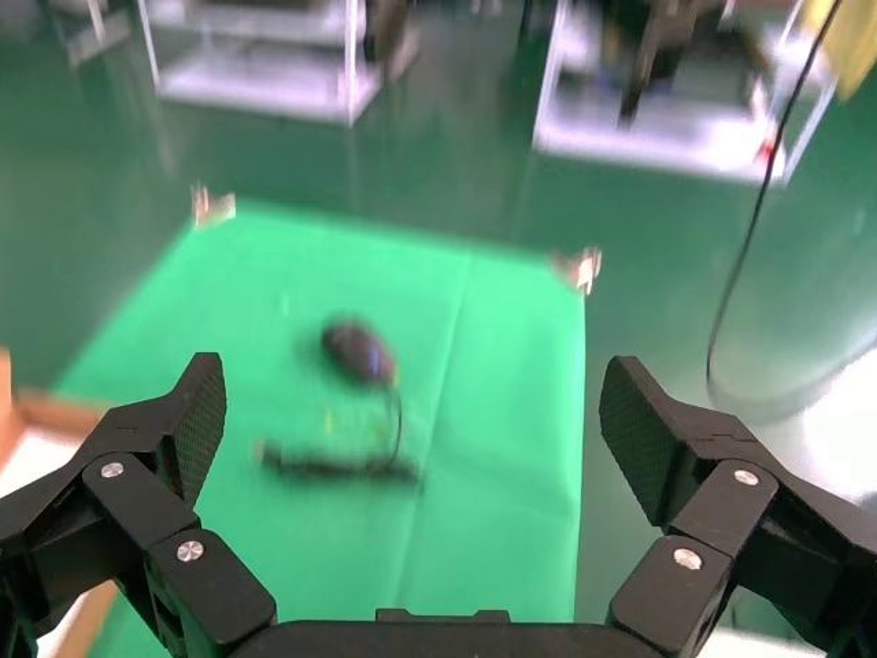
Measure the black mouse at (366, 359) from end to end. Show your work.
True size ~ 9.6 cm
Opposite edges: (330, 323), (391, 384)
Size in the image = sqrt((391 - 330)**2 + (384 - 323)**2) = 86 px
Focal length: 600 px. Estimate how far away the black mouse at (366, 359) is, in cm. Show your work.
Distance from the camera = focal length * true size / size in the image = 600 * 9.6 / 86 = 67.0 cm
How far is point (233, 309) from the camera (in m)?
0.714
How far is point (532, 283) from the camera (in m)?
0.754
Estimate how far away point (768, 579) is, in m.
0.103
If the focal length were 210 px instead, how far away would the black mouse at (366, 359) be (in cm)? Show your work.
Distance from the camera = focal length * true size / size in the image = 210 * 9.6 / 86 = 23.4 cm
